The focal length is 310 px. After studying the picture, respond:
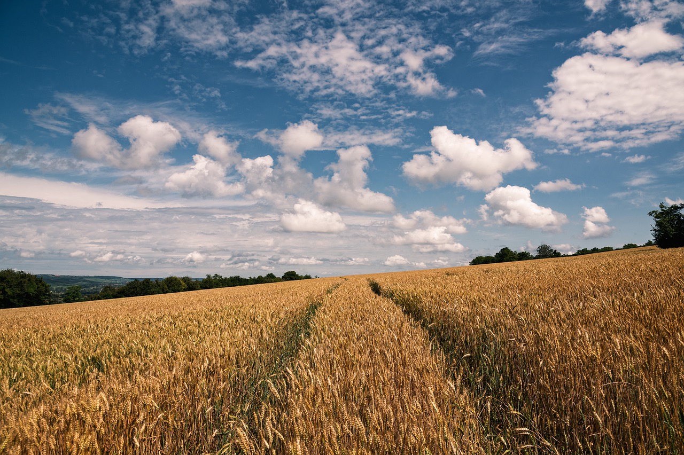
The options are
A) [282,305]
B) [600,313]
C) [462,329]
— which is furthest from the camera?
[282,305]

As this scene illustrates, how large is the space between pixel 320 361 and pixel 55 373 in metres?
3.55

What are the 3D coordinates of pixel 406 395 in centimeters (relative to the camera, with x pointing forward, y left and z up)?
(248, -52, -136)

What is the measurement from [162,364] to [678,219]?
70505mm

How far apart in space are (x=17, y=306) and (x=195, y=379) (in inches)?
3258

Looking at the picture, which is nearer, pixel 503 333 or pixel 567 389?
pixel 567 389

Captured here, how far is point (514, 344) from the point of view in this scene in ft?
12.2

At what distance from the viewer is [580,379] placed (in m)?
2.68

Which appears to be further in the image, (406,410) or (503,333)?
(503,333)

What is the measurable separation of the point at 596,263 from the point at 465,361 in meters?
14.4

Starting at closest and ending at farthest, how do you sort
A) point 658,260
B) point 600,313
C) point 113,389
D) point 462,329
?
point 113,389, point 600,313, point 462,329, point 658,260

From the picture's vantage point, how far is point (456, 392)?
2.77 m

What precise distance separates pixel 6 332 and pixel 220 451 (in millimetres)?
10314

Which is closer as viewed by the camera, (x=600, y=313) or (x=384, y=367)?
(x=384, y=367)

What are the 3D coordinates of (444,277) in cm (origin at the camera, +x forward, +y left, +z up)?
(1527, -507, -248)

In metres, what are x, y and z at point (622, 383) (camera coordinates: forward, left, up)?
(2.40, -2.19, -1.22)

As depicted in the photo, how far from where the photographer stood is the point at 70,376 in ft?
12.2

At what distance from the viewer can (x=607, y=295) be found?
5.07 metres

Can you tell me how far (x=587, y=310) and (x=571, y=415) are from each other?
2.05 meters

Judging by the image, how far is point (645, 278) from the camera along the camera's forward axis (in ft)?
22.1

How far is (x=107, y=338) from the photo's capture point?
5.66 metres

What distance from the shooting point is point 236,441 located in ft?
6.66

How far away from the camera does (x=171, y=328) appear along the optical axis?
6.47 m
